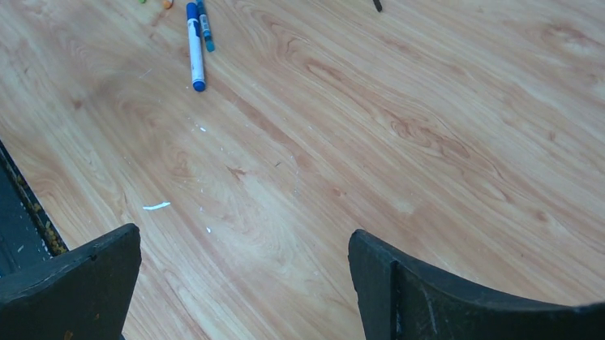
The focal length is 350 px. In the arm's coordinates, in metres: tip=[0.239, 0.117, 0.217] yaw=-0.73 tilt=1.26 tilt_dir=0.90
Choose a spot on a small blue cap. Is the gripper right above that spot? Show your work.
Small blue cap: pixel (190, 15)
Where the gripper would land: (290, 287)
Error right in the image ≈ -0.121 m
Error up in the image ≈ 0.360 m
Image right, in the arm's axes = (cos(yaw), sin(yaw)) = (cos(-0.73), sin(-0.73)) = (0.745, -0.667)
Image up, in the arm's axes = (-sin(yaw), cos(yaw)) = (0.667, 0.745)
Move = error right × image right + error up × image up = -0.121 × (0.745, -0.667) + 0.360 × (0.667, 0.745) = (0.150, 0.349) m
New position = tip + move = (0.239, 0.117) + (0.150, 0.349) = (0.389, 0.466) m
Distance to move = √(0.150² + 0.349²) = 0.380 m
Lined up (within 0.02 m)? 0.380 ≥ 0.02, so no
